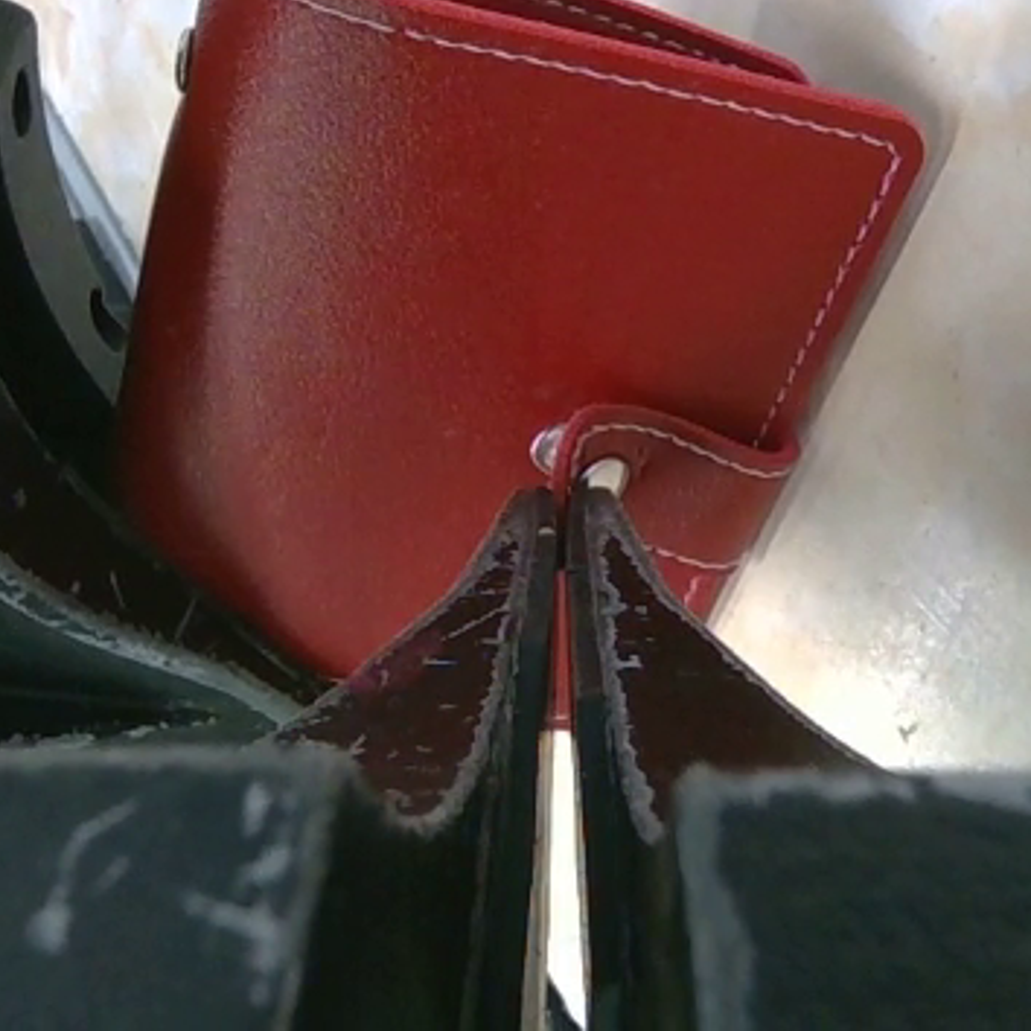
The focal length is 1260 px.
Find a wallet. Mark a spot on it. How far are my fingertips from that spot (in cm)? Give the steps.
Where the fingertips would meet: at (566, 515), depth ≈ 14.9 cm
Wallet: at (525, 208), depth ≈ 13.1 cm
Ahead = object depth − fingertip depth = 13.1 − 14.9 = -1.8 cm
Right of the fingertips ≈ -0.4 cm
Down from the fingertips ≈ -3.4 cm
Distance = √(ahead² + right² + down²) = √((-1.8)² + (-0.4)² + (-3.4)²) = 3.9 cm
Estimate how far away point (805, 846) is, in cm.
3.2
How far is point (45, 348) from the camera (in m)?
0.149
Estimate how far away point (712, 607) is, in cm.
16.9
